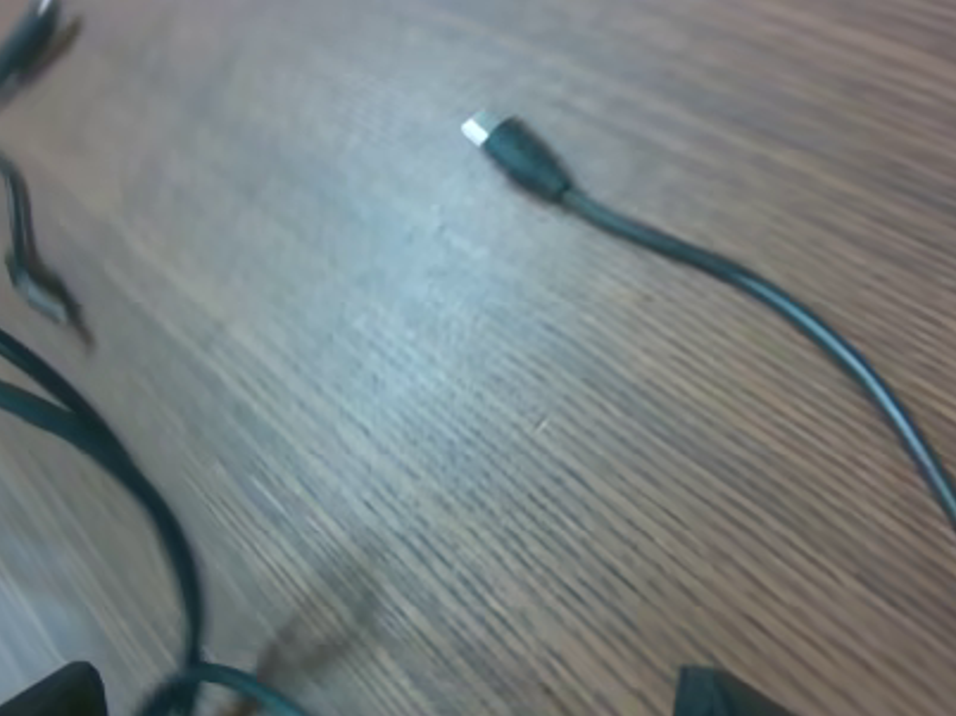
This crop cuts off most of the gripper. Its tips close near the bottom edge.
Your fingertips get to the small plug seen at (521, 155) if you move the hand 1.0in right, 2.1in up and 4.4in forward.
